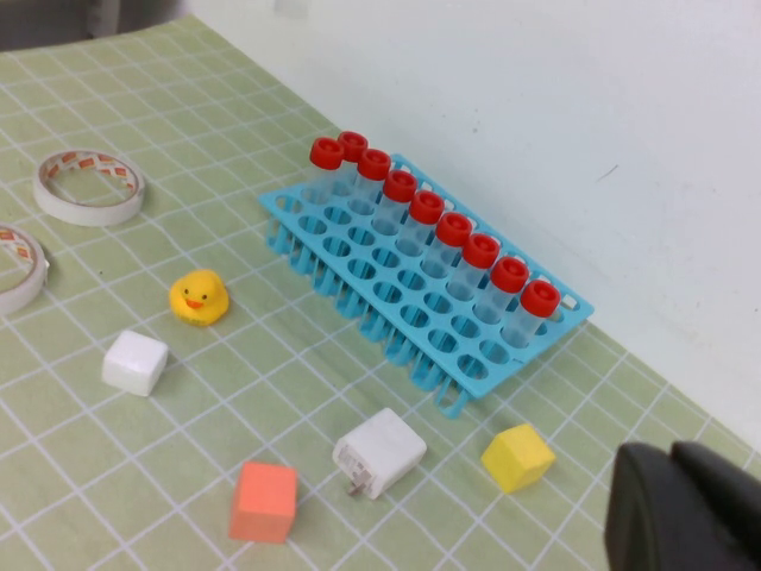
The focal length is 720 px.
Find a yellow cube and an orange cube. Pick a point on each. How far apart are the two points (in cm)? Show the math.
Yellow cube: pixel (516, 458), depth ≈ 54.2 cm
Orange cube: pixel (263, 516), depth ≈ 44.8 cm
Offset across the image ≈ 17.7 cm
Depth offset = 54.2 - 44.8 = 9.4 cm
Distance = √(offset across the image² + depth offset²) = √(17.7² + 9.4²) = 20.0 cm
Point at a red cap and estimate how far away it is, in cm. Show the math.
Pixel: (540, 297)
Edge pixels: (524, 289), (555, 307)
Apparent size = √((555 - 524)² + (307 - 289)²) = 36 px
Physical size ≈ 2.8 cm
Distance from the camera = focal length × physical size / apparent size = 720 × 2.8 / 36 = 56.0 cm
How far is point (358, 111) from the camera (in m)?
0.882
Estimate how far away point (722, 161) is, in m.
0.625
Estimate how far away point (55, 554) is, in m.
0.425
